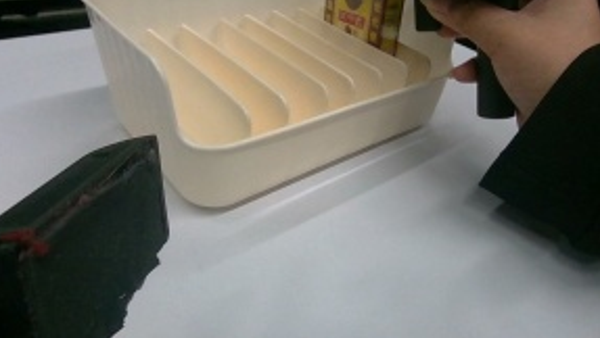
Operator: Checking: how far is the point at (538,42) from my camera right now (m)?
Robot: around 0.226 meters
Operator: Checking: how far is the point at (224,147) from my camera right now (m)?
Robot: around 0.230 meters
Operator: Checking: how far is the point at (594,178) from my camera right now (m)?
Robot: around 0.222 meters
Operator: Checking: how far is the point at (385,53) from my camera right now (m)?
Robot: around 0.317 meters
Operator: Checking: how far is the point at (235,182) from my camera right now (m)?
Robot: around 0.252 meters
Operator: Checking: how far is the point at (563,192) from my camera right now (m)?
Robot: around 0.235 meters
